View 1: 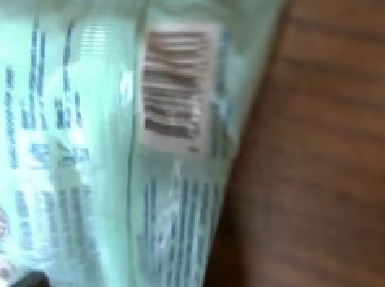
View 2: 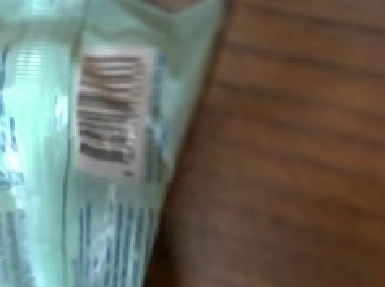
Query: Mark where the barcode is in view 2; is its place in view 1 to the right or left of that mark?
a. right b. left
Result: a. right
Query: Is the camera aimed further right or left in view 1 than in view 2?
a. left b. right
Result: a. left
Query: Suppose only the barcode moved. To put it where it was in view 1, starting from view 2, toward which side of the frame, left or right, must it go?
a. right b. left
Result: a. right
